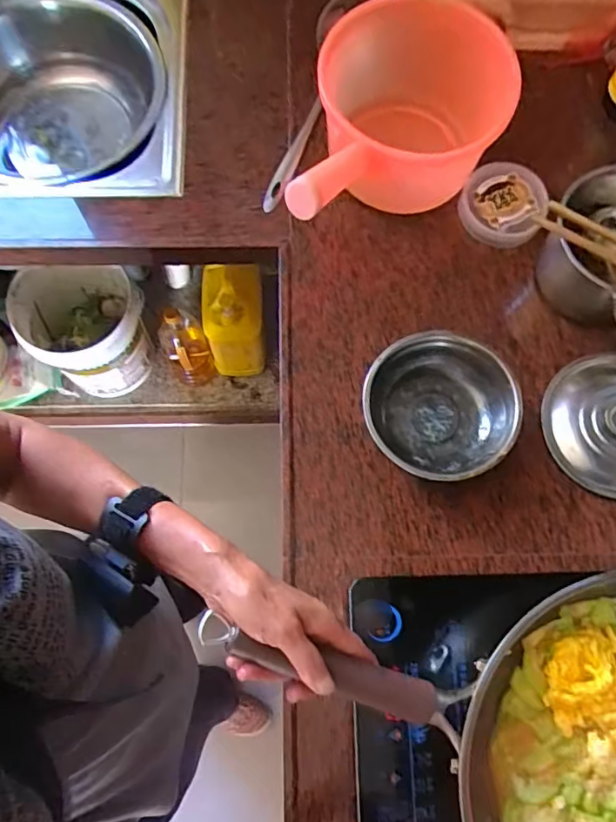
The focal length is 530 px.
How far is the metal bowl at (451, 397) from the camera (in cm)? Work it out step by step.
Edges: (361, 406), (522, 406)
Physical size ≈ 17.5 cm
Size in pixels = 522 − 361 = 161 px
Distance from the camera = focal length × physical size ÷ size in pixels = 530 × 17.5 ÷ 161 = 57.6 cm
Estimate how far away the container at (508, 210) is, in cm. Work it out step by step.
Edges: (457, 203), (548, 203)
Physical size ≈ 11.1 cm
Size in pixels = 548 − 457 = 91 px
Distance from the camera = focal length × physical size ÷ size in pixels = 530 × 11.1 ÷ 91 = 64.6 cm
